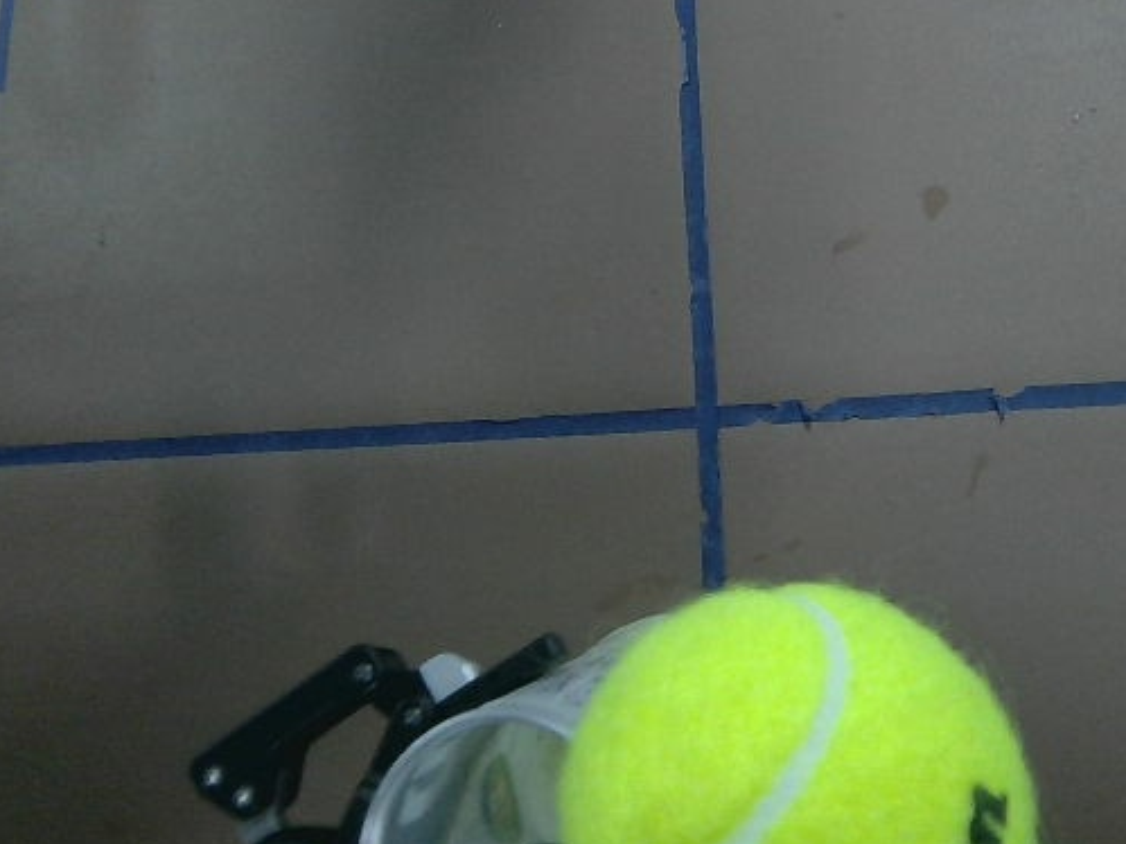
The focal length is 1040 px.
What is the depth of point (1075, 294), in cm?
44.6
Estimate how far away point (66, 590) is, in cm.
51.6
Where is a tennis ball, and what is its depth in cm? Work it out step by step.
Position in the image: (786, 730)
Endpoints: (578, 730), (1012, 730)
Size in the image = 1012 − 578 = 434 px
Real size ≈ 6.9 cm
Depth = focal length × real size ÷ size in the image = 1040 × 6.9 ÷ 434 = 16.5 cm
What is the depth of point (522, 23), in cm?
52.4
